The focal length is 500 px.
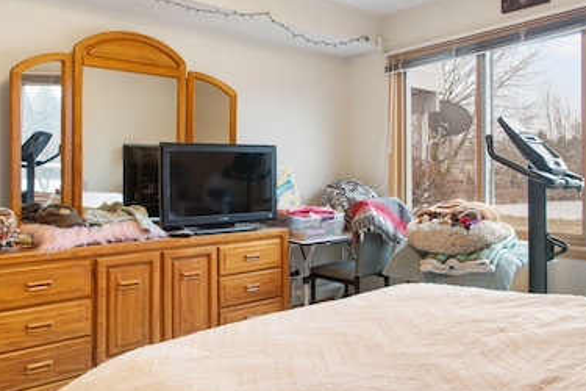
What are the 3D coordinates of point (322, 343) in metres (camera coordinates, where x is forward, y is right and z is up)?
(1.24, 0.07, -0.36)

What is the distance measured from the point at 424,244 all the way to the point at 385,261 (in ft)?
2.31

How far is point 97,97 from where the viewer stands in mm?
3005

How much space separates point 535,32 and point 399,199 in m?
1.52

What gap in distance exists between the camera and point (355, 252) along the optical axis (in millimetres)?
3438

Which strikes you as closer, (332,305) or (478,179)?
(332,305)

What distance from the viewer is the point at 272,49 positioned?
3.91m

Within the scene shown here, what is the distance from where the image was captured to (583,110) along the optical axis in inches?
118

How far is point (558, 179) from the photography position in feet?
8.37

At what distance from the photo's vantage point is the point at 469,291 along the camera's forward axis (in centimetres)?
174

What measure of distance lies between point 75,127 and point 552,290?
9.94 feet

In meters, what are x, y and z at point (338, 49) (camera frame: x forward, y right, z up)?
(4.14, 0.38, 1.23)

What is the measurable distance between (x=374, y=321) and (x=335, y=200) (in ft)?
8.51

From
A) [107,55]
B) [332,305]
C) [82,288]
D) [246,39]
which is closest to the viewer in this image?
[332,305]

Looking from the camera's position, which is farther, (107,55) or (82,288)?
(107,55)

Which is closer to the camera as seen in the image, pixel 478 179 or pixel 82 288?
pixel 82 288

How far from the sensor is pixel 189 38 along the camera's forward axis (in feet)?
11.4

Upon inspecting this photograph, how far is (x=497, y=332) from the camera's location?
130 centimetres

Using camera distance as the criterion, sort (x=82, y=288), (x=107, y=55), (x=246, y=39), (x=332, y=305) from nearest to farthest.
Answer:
(x=332, y=305) < (x=82, y=288) < (x=107, y=55) < (x=246, y=39)

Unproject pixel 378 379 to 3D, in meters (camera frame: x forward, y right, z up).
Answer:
(1.02, 0.18, -0.37)

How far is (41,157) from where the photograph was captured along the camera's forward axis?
2833mm

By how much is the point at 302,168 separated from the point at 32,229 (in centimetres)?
211

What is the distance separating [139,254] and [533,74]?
276cm
